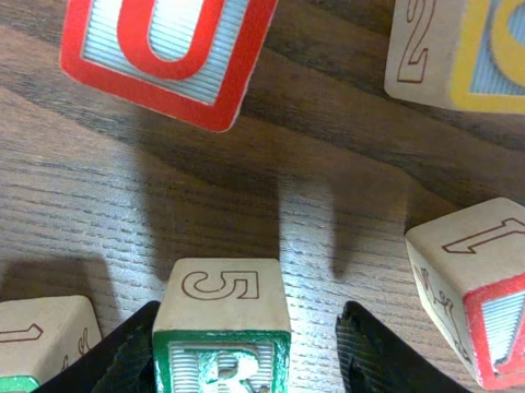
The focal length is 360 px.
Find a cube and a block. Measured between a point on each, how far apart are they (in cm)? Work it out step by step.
Cube: pixel (490, 55), depth: about 5.7 cm
Block: pixel (222, 320), depth: about 7.7 cm
Offset in the image plane: about 6.7 cm
Depth offset = 7.7 - 5.7 = 2.0 cm
Straight-line distance = sqrt(offset in the image plane^2 + depth offset^2) = sqrt(6.7^2 + 2.0^2) = 7.0 cm
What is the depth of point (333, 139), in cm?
9.2
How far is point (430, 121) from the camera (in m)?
0.090
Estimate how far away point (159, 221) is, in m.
0.099
